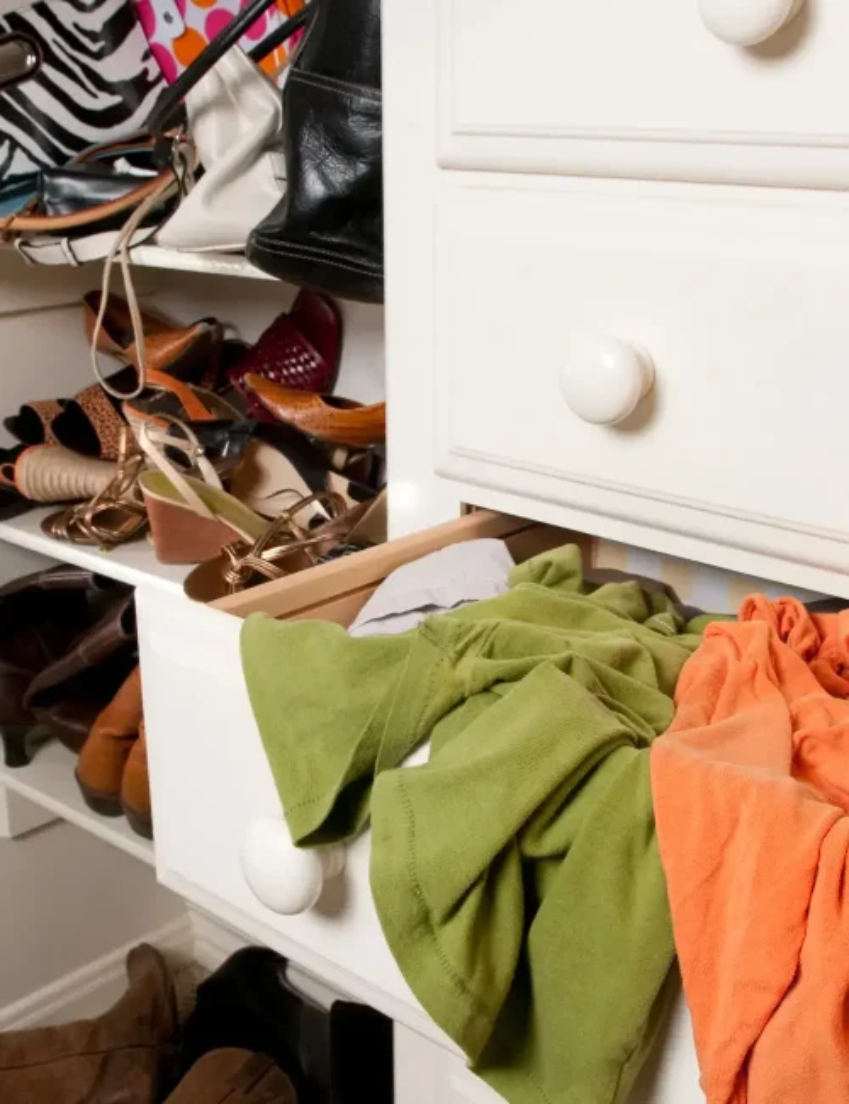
**Tell me how far it is between the gold sandal at pixel column 289, row 547 and the brown boot at pixel column 111, row 749. (in meters) Return JSON.**
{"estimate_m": 0.47}

**Is it the gold sandal at pixel column 289, row 547 or the brown boot at pixel column 111, row 749 that's farther from the camera? Return JSON.**
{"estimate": "brown boot"}

